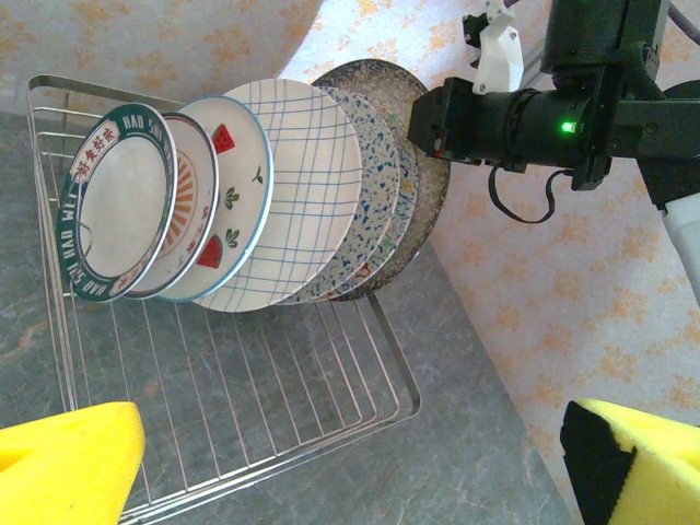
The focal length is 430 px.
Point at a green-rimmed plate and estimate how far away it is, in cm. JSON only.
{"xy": [117, 196], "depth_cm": 40.7}
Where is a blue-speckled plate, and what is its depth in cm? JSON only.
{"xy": [377, 144], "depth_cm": 44.2}
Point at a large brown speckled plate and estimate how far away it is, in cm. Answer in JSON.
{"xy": [389, 86], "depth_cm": 47.6}
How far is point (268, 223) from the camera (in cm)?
42.2
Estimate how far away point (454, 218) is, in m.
0.877
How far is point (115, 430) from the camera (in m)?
0.086
